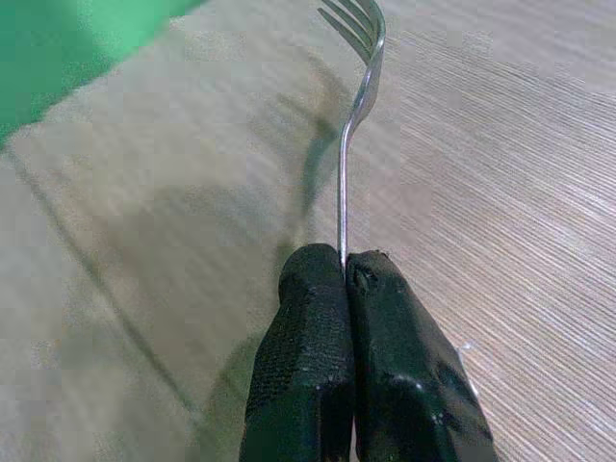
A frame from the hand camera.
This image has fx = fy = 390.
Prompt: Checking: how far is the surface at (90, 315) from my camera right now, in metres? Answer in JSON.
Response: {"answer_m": 0.156}

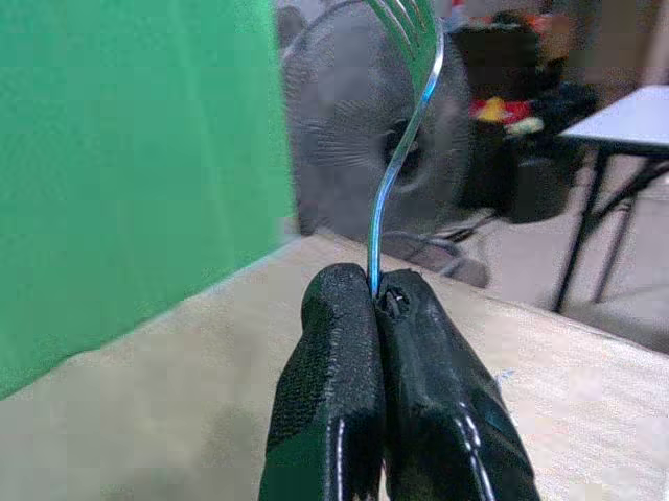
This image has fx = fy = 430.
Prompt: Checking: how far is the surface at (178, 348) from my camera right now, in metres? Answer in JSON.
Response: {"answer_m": 0.322}

